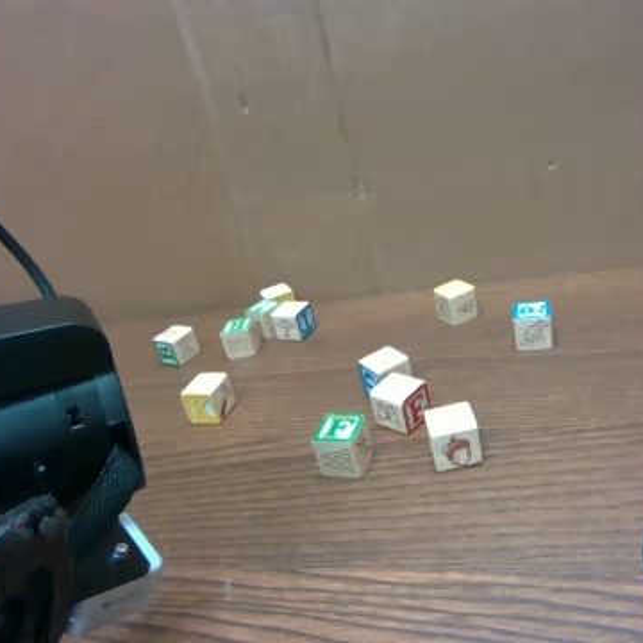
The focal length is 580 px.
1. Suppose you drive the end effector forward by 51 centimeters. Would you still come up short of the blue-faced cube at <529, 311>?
nope
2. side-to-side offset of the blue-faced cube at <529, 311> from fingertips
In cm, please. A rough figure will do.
right 13 centimeters
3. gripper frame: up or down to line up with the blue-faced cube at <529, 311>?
down
